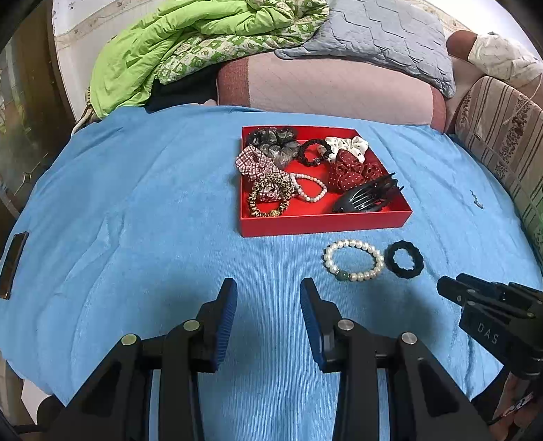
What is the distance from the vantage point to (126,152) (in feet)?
1.276

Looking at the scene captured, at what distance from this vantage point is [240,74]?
50.7cm

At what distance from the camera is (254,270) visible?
23.2 centimetres

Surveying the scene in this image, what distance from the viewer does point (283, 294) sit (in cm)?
21.4

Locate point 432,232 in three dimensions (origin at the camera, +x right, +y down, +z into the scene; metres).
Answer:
(0.258, 0.017, 0.273)

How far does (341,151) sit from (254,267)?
0.222 m

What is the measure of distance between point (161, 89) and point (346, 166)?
0.616m

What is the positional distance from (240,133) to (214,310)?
42.8 centimetres

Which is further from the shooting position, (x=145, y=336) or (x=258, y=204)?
(x=258, y=204)

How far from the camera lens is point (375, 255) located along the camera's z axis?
243mm

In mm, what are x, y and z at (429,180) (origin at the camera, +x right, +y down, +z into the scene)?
(335, -89, 361)

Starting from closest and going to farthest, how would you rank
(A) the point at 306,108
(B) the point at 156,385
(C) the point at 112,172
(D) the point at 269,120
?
1. (B) the point at 156,385
2. (C) the point at 112,172
3. (D) the point at 269,120
4. (A) the point at 306,108

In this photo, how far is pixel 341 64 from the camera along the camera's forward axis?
0.488 meters

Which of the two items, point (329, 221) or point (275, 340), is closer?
point (275, 340)

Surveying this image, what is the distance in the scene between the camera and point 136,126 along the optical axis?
0.464 metres

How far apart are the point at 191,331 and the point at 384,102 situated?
72.8cm

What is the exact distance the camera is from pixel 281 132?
353mm

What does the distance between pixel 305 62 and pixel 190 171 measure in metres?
0.461

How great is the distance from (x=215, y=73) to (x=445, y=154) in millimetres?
719

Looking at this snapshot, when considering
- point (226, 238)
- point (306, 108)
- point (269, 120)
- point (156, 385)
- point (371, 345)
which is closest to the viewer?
point (371, 345)

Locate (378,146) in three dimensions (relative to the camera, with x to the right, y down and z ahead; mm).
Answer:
(245, -173, 433)

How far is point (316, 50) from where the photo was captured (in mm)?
454

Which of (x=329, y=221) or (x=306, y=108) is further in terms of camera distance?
(x=306, y=108)
